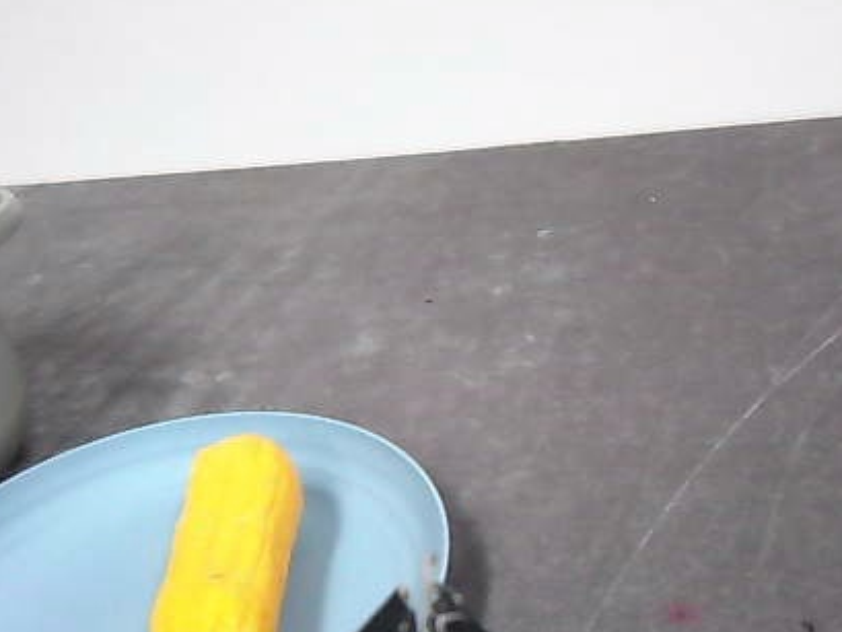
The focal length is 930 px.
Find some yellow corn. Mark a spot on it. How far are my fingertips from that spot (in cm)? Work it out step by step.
Where the fingertips would meet: pixel (421, 610), depth ≈ 13.4 cm
Yellow corn: pixel (215, 618), depth ≈ 26.7 cm
Ahead = object depth − fingertip depth = 26.7 − 13.4 = 13.3 cm
Right of the fingertips ≈ -5.9 cm
Down from the fingertips ≈ 2.8 cm
Distance = √(ahead² + right² + down²) = √(13.3² + (-5.9)² + 2.8²) = 14.8 cm
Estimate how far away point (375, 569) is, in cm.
32.2
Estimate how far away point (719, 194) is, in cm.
58.8
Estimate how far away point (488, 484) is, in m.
0.362
